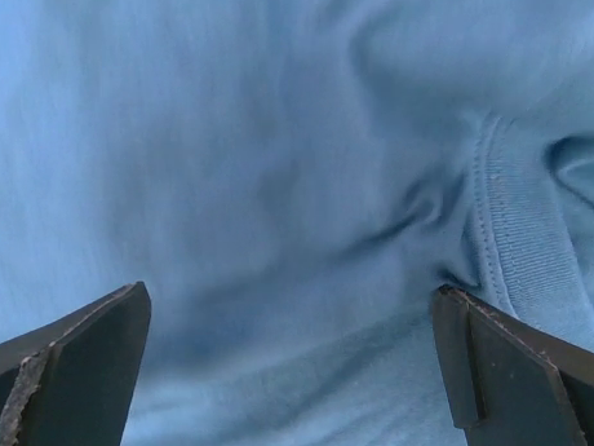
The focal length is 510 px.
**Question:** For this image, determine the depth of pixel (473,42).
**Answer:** Pixel (473,42) sits about 13.0cm away.

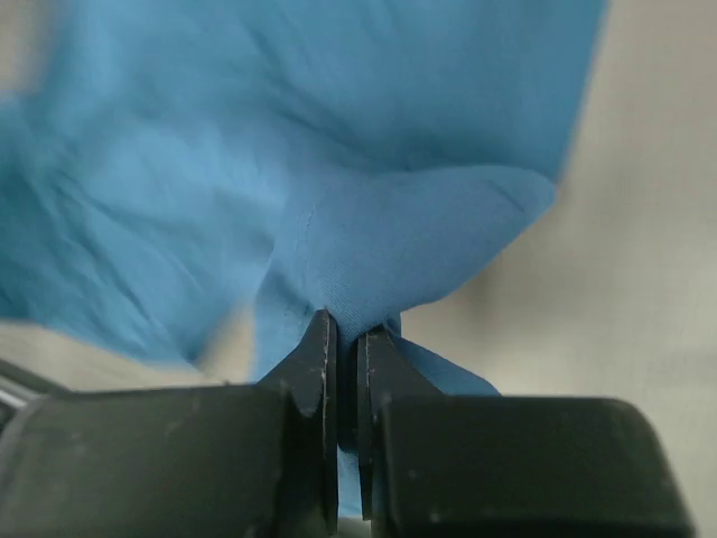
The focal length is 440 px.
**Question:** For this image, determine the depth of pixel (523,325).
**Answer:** Pixel (523,325) sits about 23.6cm away.

